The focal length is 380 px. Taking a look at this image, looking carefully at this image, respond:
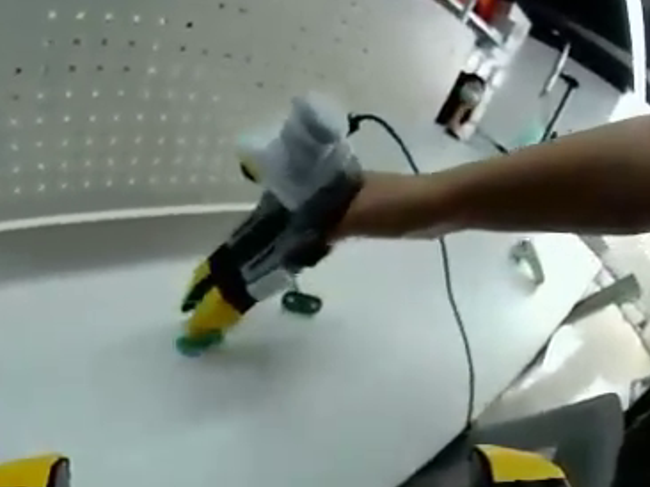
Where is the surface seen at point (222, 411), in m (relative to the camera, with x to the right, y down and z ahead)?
(-0.079, 0.133, 0.270)

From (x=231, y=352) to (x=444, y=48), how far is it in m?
0.53

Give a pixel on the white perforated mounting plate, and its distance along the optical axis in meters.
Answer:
(135, 43), 0.281 meters

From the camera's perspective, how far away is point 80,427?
20.4 centimetres

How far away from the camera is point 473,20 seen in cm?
334.4

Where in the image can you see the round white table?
(47, 379)

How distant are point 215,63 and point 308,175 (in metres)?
0.20

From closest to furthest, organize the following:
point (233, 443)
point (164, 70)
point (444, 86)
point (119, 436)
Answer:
point (119, 436)
point (233, 443)
point (164, 70)
point (444, 86)

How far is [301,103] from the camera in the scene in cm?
22.4

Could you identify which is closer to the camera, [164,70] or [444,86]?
[164,70]

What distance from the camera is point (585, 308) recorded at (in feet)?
2.88

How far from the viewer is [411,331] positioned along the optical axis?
1.497ft

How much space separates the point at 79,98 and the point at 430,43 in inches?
18.49

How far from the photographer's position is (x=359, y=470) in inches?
10.95

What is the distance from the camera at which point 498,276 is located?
720 mm

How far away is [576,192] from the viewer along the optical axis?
0.769ft

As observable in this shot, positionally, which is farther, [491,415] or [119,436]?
[491,415]

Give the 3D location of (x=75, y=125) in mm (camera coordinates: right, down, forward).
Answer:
(-232, -121, 293)

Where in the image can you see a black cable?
(462, 329)

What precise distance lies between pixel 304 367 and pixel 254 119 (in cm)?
28.1
